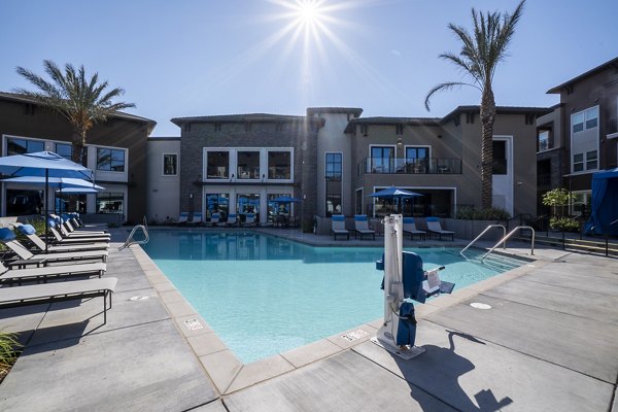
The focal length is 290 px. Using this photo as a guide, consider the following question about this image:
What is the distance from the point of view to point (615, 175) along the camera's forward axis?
11258mm

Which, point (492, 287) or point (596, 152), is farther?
point (596, 152)

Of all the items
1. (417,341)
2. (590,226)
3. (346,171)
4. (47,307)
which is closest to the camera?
(417,341)

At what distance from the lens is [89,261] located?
24.5 ft

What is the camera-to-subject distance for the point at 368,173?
19.0 metres

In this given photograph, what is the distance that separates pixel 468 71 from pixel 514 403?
17.0 meters

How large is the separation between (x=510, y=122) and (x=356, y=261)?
1704 cm

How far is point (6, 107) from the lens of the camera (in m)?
20.1

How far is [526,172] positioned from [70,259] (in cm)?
2439

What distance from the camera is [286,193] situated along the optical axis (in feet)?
83.5

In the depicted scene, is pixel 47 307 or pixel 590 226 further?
pixel 590 226

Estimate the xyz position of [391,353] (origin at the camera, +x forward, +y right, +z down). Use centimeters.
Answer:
(305, 87, 155)

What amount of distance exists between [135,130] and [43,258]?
889 inches

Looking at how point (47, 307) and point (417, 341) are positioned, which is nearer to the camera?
point (417, 341)

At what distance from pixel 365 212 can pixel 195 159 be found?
50.5ft

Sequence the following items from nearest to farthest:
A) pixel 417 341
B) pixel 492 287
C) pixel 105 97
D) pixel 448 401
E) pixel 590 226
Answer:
pixel 448 401, pixel 417 341, pixel 492 287, pixel 590 226, pixel 105 97

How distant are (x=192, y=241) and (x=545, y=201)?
21256mm

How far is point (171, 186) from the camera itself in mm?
26141

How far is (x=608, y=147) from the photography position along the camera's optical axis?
19391 mm

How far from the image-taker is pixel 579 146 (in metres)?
21.7

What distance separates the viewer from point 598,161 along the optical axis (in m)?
20.1

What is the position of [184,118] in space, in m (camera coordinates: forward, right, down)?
(24.80, -10.62, -7.45)

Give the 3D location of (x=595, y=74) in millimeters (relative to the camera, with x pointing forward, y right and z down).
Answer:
(20344, 20132, -9217)
